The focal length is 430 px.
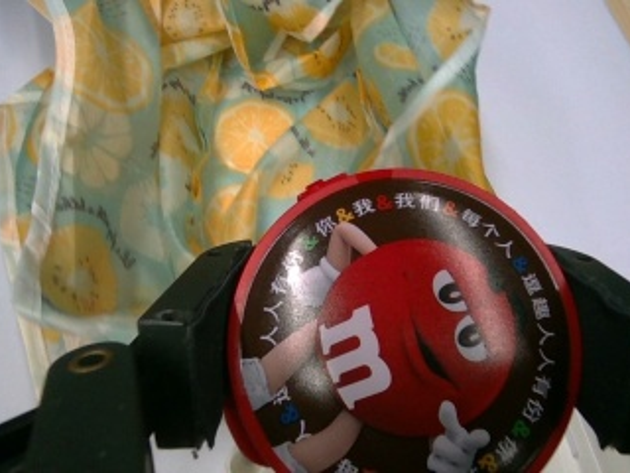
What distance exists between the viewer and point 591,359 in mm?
71

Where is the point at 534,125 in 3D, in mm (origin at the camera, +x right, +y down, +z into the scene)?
(160, -81, 298)

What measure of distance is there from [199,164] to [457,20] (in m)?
0.157

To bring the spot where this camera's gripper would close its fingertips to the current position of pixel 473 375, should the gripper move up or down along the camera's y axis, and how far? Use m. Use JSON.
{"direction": "down", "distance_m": 0.018}

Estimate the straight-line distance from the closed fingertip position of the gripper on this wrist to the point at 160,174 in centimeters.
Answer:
15.3

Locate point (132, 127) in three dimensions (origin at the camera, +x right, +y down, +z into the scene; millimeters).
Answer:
(-86, -52, 212)

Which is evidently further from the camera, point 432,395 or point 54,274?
point 54,274

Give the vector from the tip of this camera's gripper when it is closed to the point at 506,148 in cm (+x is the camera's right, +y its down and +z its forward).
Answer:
(11.7, -6.8, 17.8)

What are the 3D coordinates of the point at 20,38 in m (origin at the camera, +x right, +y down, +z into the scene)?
(-0.182, -0.123, 0.280)

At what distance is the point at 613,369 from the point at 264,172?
202mm

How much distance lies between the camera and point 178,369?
0.065 m

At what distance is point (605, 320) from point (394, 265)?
0.120 feet

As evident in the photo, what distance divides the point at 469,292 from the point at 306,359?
0.103 feet

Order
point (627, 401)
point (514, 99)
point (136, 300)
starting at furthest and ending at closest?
point (514, 99) → point (136, 300) → point (627, 401)

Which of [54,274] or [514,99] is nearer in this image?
[54,274]

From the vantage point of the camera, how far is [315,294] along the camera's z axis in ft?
0.249

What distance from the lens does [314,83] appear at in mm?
270

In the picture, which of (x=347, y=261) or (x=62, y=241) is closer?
(x=347, y=261)

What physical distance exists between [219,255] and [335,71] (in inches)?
8.52

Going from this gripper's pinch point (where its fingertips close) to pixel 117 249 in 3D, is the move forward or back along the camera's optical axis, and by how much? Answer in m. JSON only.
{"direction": "forward", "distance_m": 0.098}

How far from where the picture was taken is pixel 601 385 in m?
0.069

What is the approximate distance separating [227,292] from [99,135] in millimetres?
155

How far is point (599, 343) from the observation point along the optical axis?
0.069m

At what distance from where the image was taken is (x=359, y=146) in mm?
257

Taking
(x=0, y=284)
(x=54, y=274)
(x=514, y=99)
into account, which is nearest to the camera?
(x=54, y=274)

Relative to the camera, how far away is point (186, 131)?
0.784 feet

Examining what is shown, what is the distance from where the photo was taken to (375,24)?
22.3 cm
